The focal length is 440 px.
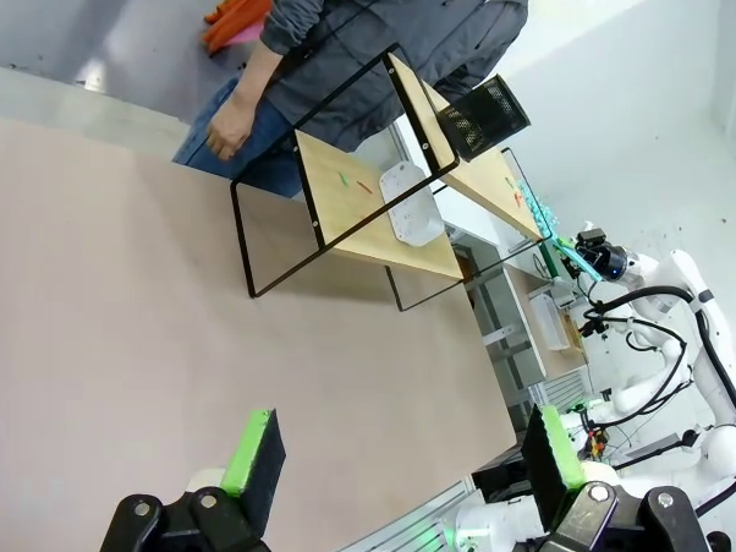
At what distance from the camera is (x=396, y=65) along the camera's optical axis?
1.686ft

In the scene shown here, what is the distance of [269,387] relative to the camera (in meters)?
0.594

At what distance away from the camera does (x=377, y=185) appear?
766 millimetres

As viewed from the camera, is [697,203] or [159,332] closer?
[159,332]

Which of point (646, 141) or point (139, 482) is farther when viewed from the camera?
point (646, 141)

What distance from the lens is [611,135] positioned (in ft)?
9.058

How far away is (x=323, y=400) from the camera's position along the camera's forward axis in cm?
65.8

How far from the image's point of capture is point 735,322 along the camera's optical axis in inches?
97.41

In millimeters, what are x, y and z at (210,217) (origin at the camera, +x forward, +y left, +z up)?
(644, 239, 90)

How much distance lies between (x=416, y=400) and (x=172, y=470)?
0.525 meters

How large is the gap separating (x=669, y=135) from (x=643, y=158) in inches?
12.64

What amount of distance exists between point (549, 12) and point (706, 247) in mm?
2252

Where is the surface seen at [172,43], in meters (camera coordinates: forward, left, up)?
(1.868, 0.981, 1.171)

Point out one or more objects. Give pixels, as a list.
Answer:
- shelf (353,223)

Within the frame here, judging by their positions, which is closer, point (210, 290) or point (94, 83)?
point (210, 290)

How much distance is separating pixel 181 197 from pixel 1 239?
28.4cm

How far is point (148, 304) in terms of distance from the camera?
1.647 ft

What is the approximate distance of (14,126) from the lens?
1.375ft
